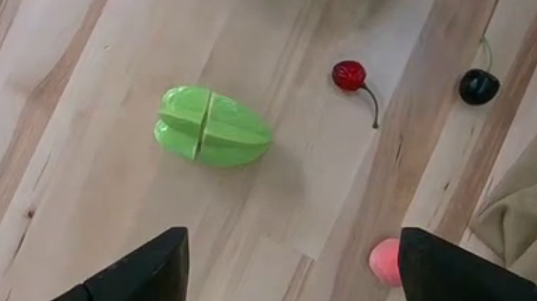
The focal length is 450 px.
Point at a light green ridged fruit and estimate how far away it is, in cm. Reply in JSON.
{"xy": [211, 131], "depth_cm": 29.0}
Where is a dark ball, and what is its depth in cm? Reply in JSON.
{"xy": [477, 89], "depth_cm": 31.1}
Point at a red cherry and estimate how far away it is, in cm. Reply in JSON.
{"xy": [348, 73], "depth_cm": 31.6}
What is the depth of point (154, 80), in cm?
33.2
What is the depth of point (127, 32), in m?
0.334
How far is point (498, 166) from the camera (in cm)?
32.6
